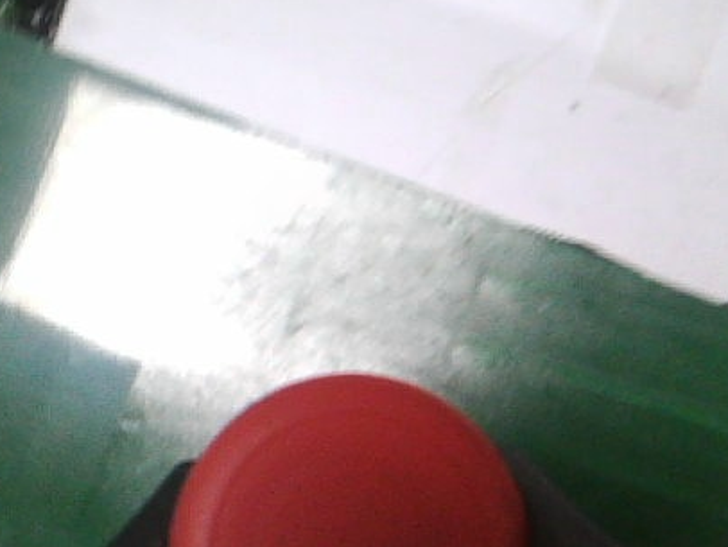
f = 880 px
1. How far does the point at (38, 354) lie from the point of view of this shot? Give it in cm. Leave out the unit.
19.7
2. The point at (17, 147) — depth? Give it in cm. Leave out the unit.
20.6
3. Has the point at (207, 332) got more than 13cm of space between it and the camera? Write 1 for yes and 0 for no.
1
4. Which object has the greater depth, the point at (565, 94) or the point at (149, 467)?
point at (565, 94)
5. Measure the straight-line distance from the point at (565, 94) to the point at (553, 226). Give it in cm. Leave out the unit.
4.2
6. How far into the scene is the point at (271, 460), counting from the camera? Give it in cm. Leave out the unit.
9.1
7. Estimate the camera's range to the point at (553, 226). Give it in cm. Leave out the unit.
26.4
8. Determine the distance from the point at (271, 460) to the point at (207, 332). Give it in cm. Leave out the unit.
10.7
